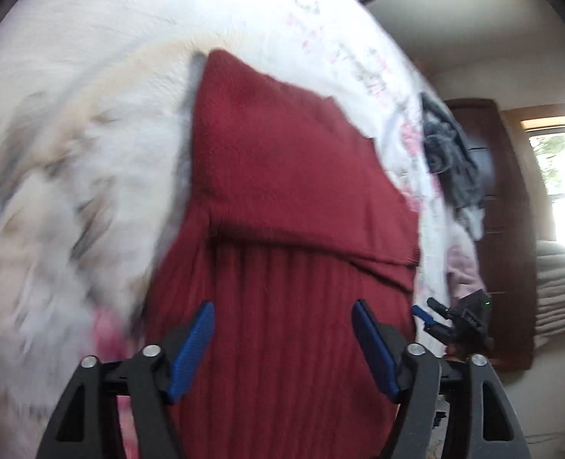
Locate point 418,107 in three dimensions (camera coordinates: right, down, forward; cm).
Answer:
(56.8, -51.8, 77.6)

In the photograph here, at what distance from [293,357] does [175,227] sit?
14.0 cm

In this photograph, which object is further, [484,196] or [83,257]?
[484,196]

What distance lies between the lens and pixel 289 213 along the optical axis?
199 millimetres

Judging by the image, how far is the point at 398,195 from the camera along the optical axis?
41.7cm

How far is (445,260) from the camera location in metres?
0.690

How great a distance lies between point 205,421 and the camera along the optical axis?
112 millimetres

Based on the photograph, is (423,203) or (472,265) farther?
(472,265)

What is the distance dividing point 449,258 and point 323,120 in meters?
0.754

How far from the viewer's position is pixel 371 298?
284 mm

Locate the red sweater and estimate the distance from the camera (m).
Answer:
[295,209], 0.205 m

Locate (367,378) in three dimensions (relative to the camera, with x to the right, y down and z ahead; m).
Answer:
(0.115, 0.200, 0.259)

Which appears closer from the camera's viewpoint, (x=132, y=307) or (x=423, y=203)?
(x=132, y=307)

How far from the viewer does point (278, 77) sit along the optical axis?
0.823 feet

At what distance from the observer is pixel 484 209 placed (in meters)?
0.960

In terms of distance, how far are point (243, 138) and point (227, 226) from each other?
0.075 meters

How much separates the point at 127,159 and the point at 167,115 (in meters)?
0.047

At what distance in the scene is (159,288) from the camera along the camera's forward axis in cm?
11.6
